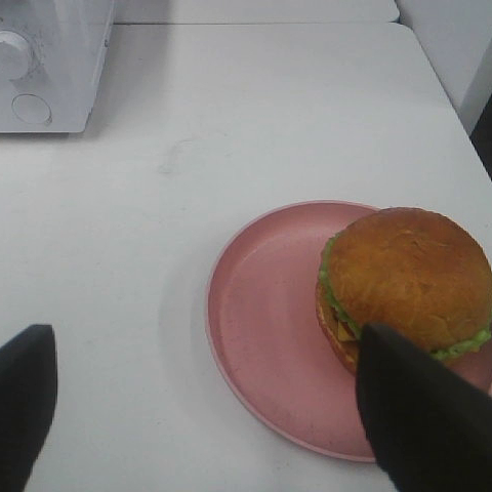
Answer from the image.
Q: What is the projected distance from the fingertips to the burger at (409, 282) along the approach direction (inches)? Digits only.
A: 6.4
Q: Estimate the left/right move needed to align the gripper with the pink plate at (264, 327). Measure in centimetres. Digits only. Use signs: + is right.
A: 4.7
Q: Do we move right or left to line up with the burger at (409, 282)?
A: right
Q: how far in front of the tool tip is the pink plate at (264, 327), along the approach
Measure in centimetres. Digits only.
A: 22.6
